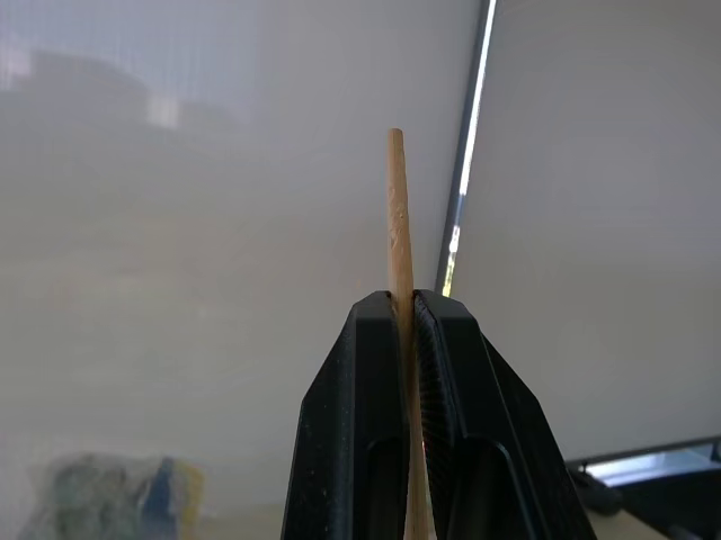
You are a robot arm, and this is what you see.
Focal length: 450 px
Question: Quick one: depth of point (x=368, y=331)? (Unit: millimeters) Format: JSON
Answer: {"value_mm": 75}

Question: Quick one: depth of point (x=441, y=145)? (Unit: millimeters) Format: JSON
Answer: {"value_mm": 673}

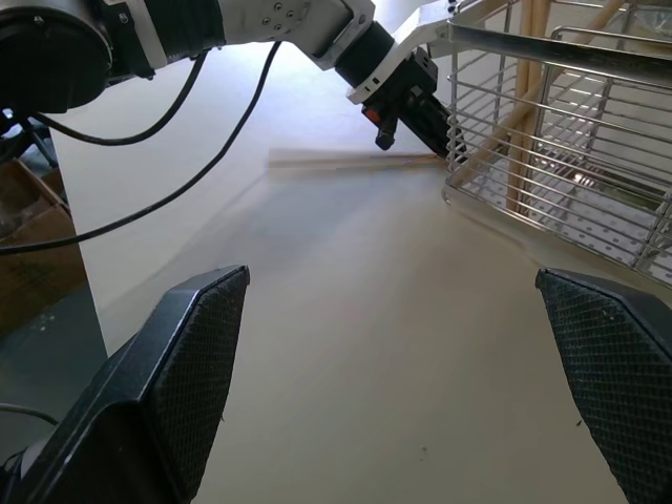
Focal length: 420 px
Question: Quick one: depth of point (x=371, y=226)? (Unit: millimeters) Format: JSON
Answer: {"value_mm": 341}

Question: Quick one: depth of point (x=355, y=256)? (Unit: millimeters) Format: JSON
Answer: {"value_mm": 321}

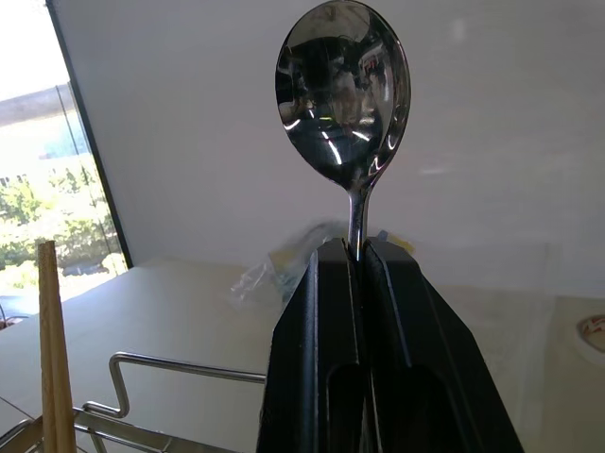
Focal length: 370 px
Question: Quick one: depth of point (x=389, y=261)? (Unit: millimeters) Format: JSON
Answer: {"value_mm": 78}

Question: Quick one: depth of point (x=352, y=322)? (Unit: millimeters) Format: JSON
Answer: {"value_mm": 63}

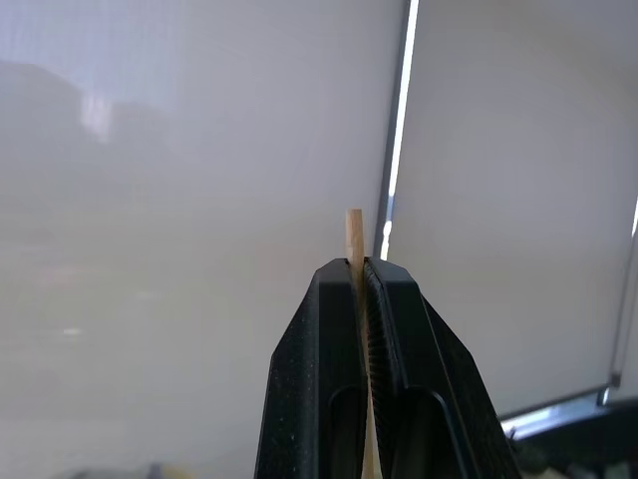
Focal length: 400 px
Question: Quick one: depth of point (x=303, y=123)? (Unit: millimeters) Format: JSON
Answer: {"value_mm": 616}

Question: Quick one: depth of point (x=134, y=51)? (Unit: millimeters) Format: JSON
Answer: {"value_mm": 484}

